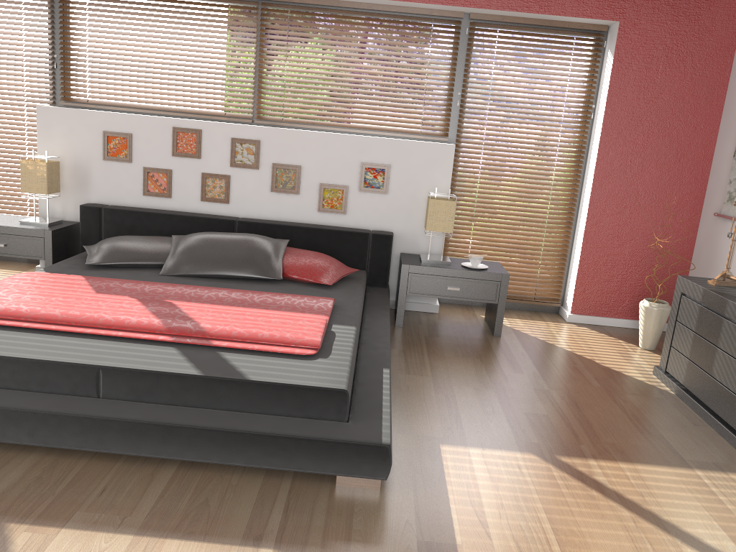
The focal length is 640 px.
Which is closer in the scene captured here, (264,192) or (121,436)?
(121,436)

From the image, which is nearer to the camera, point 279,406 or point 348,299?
point 279,406

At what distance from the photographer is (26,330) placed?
2623 mm

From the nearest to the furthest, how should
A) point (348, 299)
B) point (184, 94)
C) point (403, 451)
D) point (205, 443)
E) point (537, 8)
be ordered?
point (205, 443), point (403, 451), point (348, 299), point (537, 8), point (184, 94)

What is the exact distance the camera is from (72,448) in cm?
225

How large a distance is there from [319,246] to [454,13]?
187 centimetres

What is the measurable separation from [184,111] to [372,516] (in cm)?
348

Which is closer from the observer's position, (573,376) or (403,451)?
(403,451)

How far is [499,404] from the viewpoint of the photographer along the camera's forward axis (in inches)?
123

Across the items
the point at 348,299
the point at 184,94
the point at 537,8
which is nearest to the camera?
the point at 348,299

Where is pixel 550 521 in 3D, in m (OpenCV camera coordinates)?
(0.62, 0.84, 2.18)

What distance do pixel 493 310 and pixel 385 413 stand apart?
2.01 meters

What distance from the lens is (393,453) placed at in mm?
2541

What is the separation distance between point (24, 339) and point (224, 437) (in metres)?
0.97

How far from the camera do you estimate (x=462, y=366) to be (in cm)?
359

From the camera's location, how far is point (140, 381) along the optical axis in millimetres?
2343

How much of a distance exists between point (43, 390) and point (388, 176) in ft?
8.84

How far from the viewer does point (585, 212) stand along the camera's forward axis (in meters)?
4.59

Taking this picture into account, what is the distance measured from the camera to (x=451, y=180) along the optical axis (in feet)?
15.4

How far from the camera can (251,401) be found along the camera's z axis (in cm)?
235

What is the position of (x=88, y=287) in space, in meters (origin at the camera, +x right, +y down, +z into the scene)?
(-1.42, 0.06, 3.22)

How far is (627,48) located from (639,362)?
2.10 metres

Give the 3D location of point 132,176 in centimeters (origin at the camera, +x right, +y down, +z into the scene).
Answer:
(-165, -70, 448)
